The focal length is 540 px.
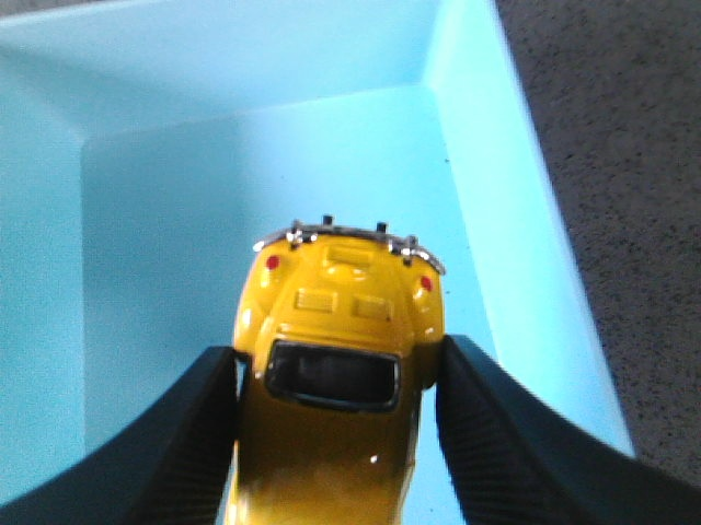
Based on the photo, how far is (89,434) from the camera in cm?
28.2

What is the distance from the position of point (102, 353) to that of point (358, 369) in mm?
241

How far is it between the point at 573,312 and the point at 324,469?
124mm

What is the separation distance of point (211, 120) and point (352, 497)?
27.2 centimetres

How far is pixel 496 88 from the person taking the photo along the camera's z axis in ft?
0.743

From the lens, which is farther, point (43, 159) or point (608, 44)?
point (608, 44)

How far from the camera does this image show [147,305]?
30.0 cm

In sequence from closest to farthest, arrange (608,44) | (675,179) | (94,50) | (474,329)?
1. (94,50)
2. (474,329)
3. (675,179)
4. (608,44)

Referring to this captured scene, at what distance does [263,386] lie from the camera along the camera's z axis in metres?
0.100

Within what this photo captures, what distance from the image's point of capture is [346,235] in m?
0.111

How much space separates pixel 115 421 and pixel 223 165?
15.2cm

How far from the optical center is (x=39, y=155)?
0.286 metres

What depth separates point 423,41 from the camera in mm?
286

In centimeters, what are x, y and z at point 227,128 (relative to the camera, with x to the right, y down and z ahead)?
(-7.5, -6.7, 32.7)

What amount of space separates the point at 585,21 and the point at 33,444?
0.384 metres

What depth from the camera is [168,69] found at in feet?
0.909

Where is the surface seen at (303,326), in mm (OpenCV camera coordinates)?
(-9, 17, 101)

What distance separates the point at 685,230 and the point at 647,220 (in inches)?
0.80

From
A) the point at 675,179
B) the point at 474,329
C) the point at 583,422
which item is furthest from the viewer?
the point at 675,179

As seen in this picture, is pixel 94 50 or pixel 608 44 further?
pixel 608 44

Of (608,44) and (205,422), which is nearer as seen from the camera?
(205,422)

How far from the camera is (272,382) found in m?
0.100

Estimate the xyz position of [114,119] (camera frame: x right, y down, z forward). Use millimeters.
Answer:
(-137, -69, 313)
